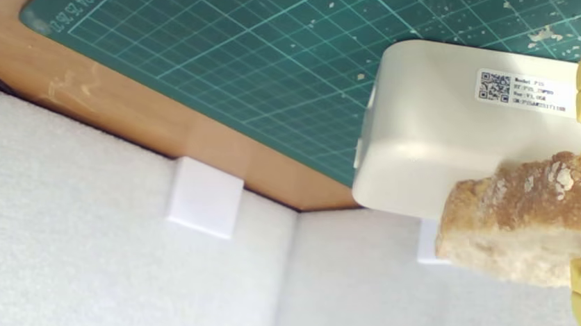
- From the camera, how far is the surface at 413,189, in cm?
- 29.5 cm
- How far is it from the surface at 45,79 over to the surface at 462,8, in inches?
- 12.7 in
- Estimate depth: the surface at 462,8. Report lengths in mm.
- 237 mm
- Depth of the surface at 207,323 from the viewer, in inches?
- 21.0 in
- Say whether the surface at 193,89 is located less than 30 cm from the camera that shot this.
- no
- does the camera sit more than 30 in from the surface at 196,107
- no
